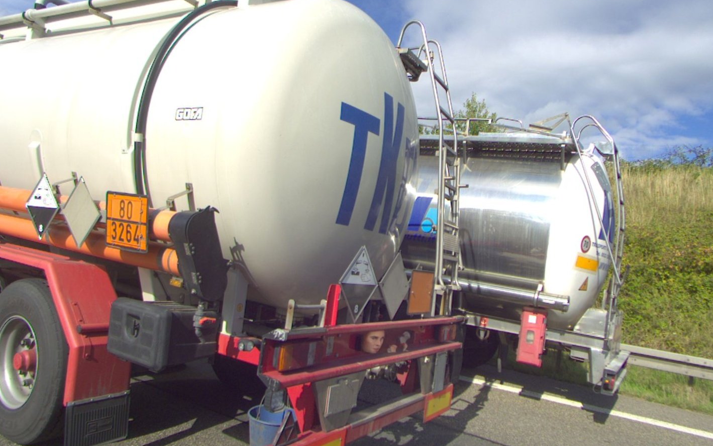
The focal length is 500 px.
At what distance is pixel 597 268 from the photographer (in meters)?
5.79

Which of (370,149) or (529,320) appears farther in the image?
(529,320)

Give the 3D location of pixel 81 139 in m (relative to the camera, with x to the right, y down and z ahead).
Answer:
(-1.88, -0.54, 3.47)

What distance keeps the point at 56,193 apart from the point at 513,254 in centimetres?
458

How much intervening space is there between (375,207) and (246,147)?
91 centimetres

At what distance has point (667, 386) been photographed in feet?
26.9

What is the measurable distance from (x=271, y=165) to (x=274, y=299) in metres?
0.85

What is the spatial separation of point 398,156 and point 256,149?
1.00 meters

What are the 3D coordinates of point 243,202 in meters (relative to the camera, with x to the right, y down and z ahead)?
(-0.61, -0.10, 2.71)

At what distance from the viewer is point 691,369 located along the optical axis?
296 inches

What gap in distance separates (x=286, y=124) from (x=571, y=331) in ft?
15.3

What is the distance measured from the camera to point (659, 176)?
59.5 ft

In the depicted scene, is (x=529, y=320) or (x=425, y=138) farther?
(x=529, y=320)

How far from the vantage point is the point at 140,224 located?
2570 millimetres

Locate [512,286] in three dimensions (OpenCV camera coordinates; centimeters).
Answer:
(189, 74, 592)

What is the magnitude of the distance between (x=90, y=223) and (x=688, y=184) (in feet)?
67.1

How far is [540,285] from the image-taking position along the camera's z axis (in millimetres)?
5723

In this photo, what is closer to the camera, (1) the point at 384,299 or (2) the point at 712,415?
(1) the point at 384,299

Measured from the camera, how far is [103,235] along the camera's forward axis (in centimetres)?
315

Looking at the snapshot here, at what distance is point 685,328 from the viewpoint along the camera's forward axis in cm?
1081

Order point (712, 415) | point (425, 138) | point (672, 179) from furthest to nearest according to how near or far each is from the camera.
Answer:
1. point (672, 179)
2. point (712, 415)
3. point (425, 138)

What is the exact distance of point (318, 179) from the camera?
9.18 ft

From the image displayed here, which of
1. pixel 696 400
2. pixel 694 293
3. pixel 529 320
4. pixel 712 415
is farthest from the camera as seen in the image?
pixel 694 293
